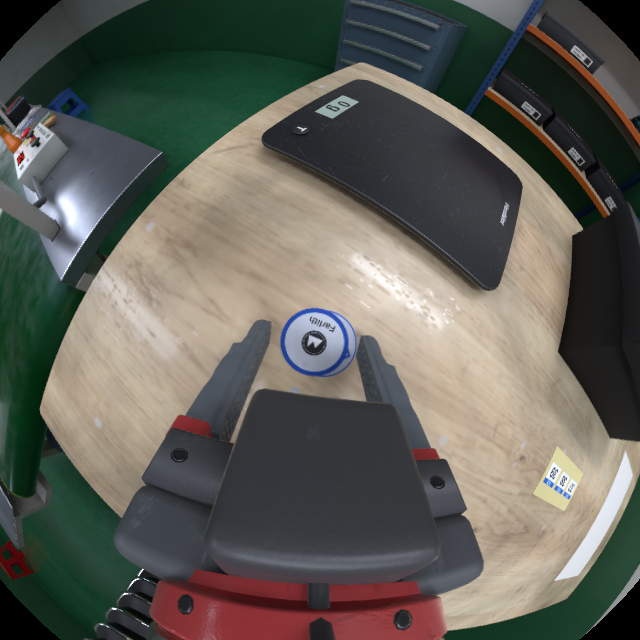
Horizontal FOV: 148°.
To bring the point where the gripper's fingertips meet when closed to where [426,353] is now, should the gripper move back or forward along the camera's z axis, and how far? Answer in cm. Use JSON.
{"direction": "forward", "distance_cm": 2.6}

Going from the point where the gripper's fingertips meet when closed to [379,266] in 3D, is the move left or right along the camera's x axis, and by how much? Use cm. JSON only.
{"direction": "right", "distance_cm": 5.4}

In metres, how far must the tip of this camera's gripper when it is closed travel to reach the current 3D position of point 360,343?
0.031

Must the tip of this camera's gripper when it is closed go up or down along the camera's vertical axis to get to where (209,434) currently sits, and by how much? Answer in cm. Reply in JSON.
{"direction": "down", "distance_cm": 2.4}

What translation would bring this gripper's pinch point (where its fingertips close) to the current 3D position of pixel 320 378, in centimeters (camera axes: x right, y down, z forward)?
(0.4, 3.2, 1.7)

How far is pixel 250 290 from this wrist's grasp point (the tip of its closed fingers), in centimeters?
6.8

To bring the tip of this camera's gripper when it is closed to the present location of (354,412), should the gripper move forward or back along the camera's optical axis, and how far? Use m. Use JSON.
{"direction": "back", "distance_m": 0.122}

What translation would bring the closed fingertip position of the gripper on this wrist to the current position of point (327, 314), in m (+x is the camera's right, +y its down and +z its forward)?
(0.009, -0.017, 0.024)

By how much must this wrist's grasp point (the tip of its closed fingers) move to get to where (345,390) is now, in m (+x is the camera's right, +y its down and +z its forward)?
(0.023, 0.041, 0.017)

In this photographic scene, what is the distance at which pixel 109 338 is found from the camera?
0.575ft

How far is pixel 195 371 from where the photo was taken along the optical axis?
7.03 inches

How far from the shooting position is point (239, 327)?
187 millimetres

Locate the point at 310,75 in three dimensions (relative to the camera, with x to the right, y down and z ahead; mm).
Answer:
(-78, -2011, 1333)

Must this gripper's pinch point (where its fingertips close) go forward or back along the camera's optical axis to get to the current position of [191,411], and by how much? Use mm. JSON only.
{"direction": "back", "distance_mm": 93}

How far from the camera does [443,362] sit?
0.194 metres

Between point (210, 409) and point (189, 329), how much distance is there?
0.128 meters

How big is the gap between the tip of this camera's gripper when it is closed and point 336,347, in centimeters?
2.7

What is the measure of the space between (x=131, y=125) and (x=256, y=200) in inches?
90.98

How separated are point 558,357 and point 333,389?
11.42 inches

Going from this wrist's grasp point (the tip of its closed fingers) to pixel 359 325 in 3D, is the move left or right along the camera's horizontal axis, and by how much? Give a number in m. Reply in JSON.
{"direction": "right", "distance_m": 0.035}
